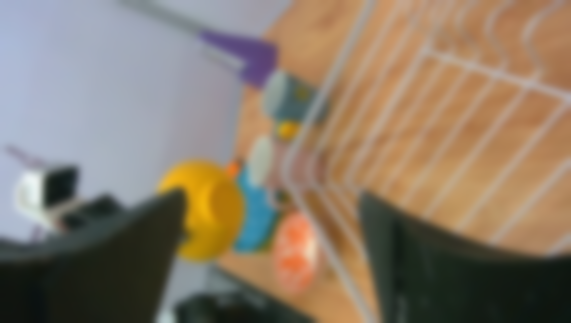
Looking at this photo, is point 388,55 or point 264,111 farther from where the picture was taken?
Point 264,111
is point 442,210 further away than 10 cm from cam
Yes
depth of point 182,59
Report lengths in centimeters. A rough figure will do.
Approx. 89 cm
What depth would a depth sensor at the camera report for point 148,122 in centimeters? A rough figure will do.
Approx. 82 cm
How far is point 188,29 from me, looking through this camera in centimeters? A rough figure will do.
Approx. 91 cm
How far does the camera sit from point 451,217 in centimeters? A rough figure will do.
Approx. 30 cm
